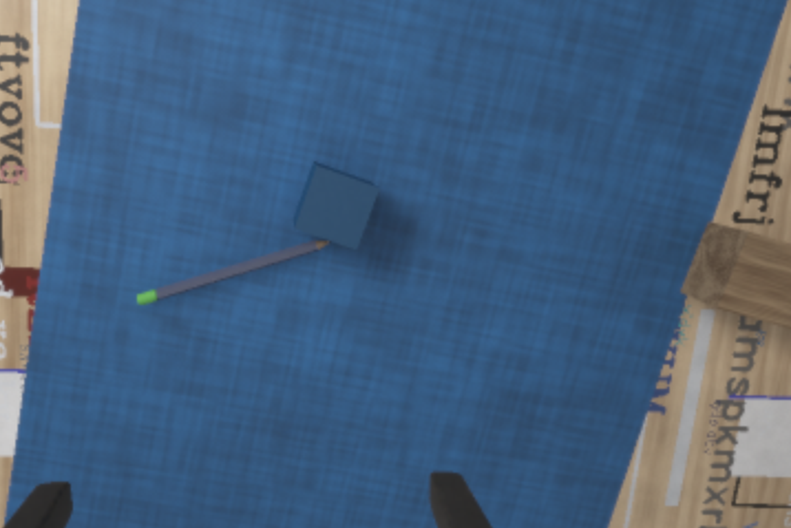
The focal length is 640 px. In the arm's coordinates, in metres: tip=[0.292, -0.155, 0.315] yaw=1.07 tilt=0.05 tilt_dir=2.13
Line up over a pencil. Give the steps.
Pencil: at (230, 272)
Spot straight below the gripper: (272, 226)
Gap right in the image: about -0.028 m
Gap up in the image: about -0.029 m
Image right, in the arm's axes = (cos(yaw), sin(yaw)) = (cos(1.07), sin(1.07)) = (0.480, 0.877)
Image up, in the arm's axes = (-sin(yaw), cos(yaw)) = (-0.877, 0.480)
Move = gap right * image right + gap up * image up = -0.028 * (0.480, 0.877) + (-0.029) * (-0.877, 0.480) = (0.012, -0.038) m
Target = tip + move = (0.292, -0.155) + (0.012, -0.038) = (0.304, -0.193) m
Length of the move = sqrt(0.012^2 + (-0.038)^2) = 0.040 m
Lined up before the move (within 0.02 m)? 0.040 >= 0.02, so no
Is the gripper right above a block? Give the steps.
Block: at (334, 206)
Spot straight below the gripper: (272, 226)
Gap right in the image: about 0.038 m
Gap up in the image: about 0.018 m
Image right, in the arm's axes = (cos(yaw), sin(yaw)) = (cos(1.07), sin(1.07)) = (0.480, 0.877)
Image up, in the arm's axes = (-sin(yaw), cos(yaw)) = (-0.877, 0.480)
Move = gap right * image right + gap up * image up = 0.038 * (0.480, 0.877) + 0.018 * (-0.877, 0.480) = (0.002, 0.042) m
Target = tip + move = (0.292, -0.155) + (0.002, 0.042) = (0.294, -0.113) m
Length of the move = sqrt(0.002^2 + 0.042^2) = 0.042 m
Lined up (within 0.02 m)? 0.042 >= 0.02, so no
